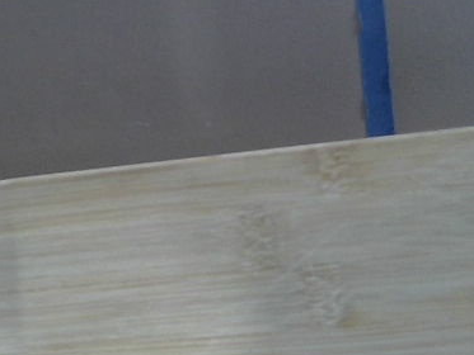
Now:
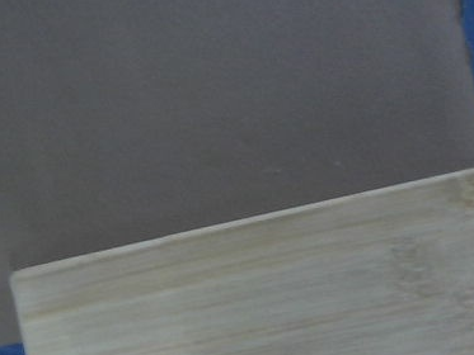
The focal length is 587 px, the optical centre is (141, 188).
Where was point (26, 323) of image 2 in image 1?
out of view
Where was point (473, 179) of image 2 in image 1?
[332, 151]
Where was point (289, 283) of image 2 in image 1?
[131, 239]
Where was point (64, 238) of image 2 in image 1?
out of view
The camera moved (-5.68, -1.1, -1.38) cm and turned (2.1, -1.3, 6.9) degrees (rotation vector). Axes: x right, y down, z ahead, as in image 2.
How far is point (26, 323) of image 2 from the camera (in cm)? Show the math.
In image 1: out of view, so can't triangulate
Depth ≈ 25.8 cm
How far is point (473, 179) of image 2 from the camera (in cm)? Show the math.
In image 1: (332, 151)
Lens distortion: small
Corrected for the turn = (332, 151) rotated by (-2.1, 1.3, -6.9) degrees = (342, 149)
Disparity in x = 342 - 473 = -131 px
Pixels from centre = 342 - 141 = 201 px
Depth = (focal length * move right - pixels from centre * move ahead) / disparity = (587 * (-5.68) - 201 * (-1.38)) / (-131) = (-3334.16 - (-277.38)) / (-131) = -3056.78 / (-131) = 23.3 cm
